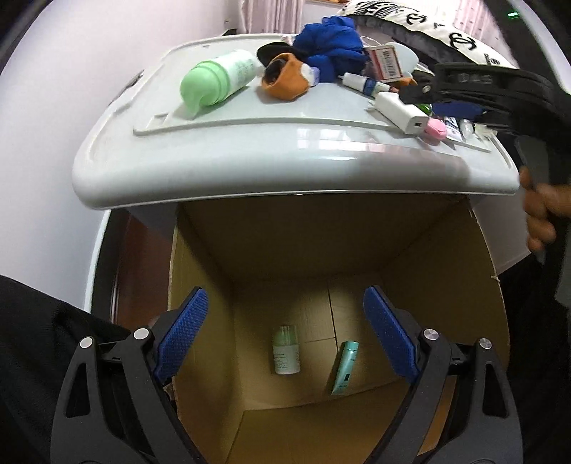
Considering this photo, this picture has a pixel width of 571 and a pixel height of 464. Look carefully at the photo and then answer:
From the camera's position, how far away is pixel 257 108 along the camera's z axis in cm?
17.8

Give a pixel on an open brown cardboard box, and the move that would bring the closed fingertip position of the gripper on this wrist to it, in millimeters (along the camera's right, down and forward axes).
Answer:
[446, 257], offset (239, 4, 136)

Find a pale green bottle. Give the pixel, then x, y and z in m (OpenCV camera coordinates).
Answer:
(286,352), at (-0.004, 0.215, 0.351)

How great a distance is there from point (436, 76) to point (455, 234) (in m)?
0.241

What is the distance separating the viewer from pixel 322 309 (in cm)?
42.2

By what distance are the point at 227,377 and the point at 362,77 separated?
449 mm

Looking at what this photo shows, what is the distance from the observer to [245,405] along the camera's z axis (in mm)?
321

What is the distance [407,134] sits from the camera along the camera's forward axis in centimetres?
18.8

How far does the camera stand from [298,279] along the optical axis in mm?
444

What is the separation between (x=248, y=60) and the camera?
0.548 feet

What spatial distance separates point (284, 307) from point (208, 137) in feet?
1.150

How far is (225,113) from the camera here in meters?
0.171

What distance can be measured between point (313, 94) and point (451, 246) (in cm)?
27.8

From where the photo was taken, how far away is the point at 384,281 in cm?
45.3

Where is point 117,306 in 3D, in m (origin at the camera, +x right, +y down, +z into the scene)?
(-0.414, 0.182, 0.391)

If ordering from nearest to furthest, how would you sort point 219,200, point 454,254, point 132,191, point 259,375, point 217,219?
point 132,191
point 219,200
point 217,219
point 454,254
point 259,375

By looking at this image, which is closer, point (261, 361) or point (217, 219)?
point (217, 219)

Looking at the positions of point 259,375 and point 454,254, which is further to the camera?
point 259,375

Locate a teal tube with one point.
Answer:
[343, 368]

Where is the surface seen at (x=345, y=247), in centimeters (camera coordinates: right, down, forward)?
(8.5, 2.2, 31.3)
